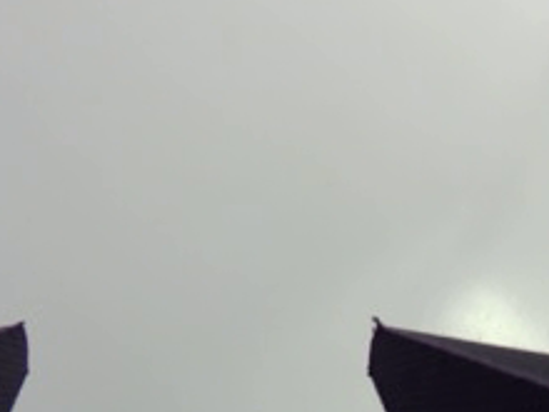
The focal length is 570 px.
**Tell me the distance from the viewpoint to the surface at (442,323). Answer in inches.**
Around 9.4 in.

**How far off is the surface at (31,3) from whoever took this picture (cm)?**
Depth: 38.5 cm.

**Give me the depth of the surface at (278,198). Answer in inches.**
Around 11.0 in.

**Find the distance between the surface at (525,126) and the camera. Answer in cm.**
Estimated at 33.8 cm.

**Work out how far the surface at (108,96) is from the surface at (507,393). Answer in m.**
0.295 m or so.

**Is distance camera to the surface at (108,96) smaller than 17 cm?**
no

